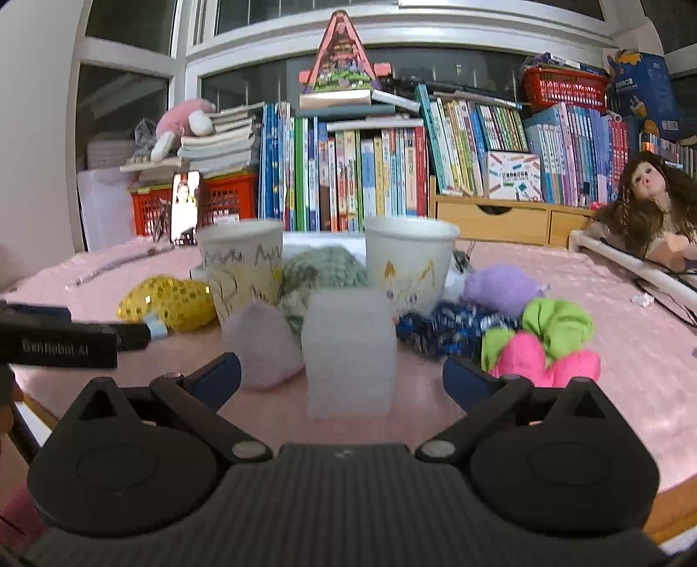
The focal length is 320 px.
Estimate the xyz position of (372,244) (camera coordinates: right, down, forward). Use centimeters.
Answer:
(1.9, -2.5, 23.1)

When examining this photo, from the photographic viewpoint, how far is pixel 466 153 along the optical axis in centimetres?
62.1

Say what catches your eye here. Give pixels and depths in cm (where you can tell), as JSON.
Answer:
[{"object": "purple plush", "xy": [501, 288], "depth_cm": 21.9}, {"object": "doll", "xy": [649, 205]}, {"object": "translucent white foam block", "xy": [351, 353], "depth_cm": 12.3}]

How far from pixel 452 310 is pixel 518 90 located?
867 millimetres

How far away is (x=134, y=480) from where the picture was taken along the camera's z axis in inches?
1.57

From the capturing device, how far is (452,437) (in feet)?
0.200

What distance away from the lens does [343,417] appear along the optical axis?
6.57 inches

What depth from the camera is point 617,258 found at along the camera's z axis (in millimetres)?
364

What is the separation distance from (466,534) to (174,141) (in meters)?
0.816

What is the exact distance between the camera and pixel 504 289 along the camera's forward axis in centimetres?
21.8

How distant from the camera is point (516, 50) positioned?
607mm

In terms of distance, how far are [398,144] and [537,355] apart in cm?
57.3

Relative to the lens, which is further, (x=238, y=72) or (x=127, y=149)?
(x=238, y=72)

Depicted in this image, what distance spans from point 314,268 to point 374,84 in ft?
1.931

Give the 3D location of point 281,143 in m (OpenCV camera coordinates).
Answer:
(-0.134, -0.283, 0.631)

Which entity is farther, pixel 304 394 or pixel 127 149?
pixel 127 149

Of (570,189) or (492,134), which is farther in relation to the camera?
(492,134)

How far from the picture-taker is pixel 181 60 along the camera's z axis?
0.776 meters
